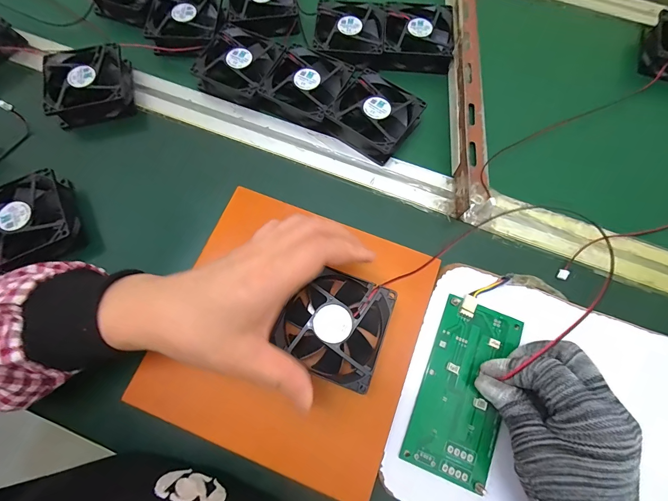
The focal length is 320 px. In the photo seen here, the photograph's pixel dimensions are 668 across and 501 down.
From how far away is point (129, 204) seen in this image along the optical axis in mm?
407

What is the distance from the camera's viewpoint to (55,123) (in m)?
0.34

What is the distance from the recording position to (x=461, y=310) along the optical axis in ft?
0.89

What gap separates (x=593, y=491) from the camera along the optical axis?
0.18 metres

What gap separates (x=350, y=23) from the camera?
1.214ft

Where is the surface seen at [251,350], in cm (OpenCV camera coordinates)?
(-5.1, 6.2, 19.8)

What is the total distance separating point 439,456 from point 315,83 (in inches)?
14.36

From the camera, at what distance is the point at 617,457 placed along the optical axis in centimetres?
17.6

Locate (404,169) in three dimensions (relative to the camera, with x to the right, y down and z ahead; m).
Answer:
(0.075, -0.086, 0.339)

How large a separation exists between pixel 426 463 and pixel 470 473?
0.03 metres

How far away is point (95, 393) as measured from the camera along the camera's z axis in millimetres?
275

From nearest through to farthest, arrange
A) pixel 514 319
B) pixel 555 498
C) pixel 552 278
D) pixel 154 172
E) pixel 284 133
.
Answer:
pixel 555 498 < pixel 514 319 < pixel 552 278 < pixel 284 133 < pixel 154 172

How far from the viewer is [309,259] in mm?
203

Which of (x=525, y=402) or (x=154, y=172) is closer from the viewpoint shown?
(x=525, y=402)

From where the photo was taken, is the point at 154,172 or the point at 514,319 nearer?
the point at 514,319

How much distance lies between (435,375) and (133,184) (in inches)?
15.91

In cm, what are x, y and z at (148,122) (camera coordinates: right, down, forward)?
(-21.7, -15.0, 37.7)

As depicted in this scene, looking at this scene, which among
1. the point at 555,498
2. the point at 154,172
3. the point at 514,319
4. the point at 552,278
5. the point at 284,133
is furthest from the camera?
the point at 154,172

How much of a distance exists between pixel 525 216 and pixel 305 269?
0.809 feet

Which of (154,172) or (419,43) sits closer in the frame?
(419,43)

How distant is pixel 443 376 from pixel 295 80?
1.058 feet

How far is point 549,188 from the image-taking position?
491mm

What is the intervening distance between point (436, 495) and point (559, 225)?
10.50 inches
